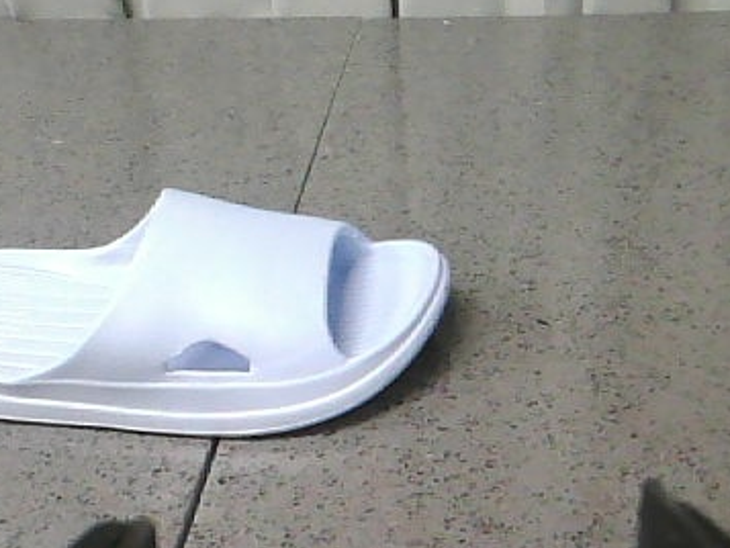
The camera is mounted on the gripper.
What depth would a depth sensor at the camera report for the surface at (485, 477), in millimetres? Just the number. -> 356
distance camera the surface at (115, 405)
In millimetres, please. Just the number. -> 381
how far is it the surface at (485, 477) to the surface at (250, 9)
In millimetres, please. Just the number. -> 485
